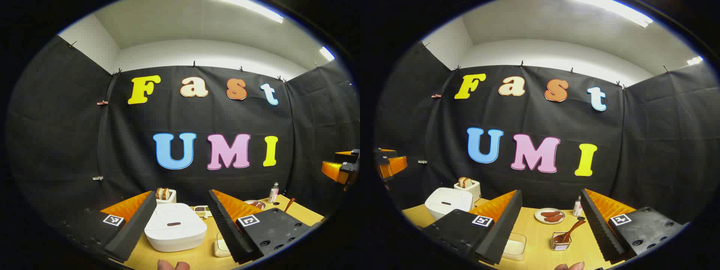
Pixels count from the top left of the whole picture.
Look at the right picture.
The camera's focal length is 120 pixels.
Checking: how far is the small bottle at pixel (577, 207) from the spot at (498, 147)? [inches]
29.8 inches.
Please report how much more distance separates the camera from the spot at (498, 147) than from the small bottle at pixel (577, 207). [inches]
12.0 inches.
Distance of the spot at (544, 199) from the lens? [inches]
33.2 inches.
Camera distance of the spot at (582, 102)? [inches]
39.1 inches.
